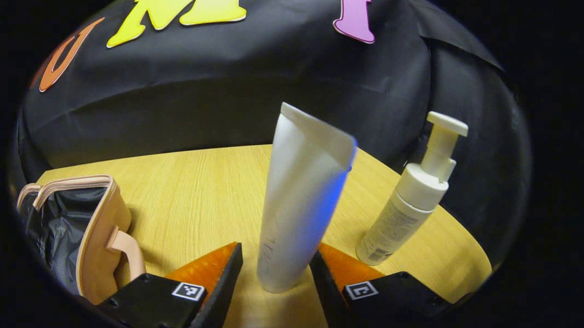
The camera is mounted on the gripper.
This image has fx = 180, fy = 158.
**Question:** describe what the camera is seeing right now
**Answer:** A gripper with orange and black fingers is positioned around a white squeeze tube. A white pump bottle is off to the right and an open pink case with a dark lining is on the left. Behind them is a black backdrop with colorful letters on it.

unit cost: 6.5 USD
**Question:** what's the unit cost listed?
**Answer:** The unit cost is 6.5 USD.

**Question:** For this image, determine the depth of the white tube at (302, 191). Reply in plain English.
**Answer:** Estimated at 2.7in.

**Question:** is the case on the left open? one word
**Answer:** Yes

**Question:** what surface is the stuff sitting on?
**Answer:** A light wood-grain tabletop

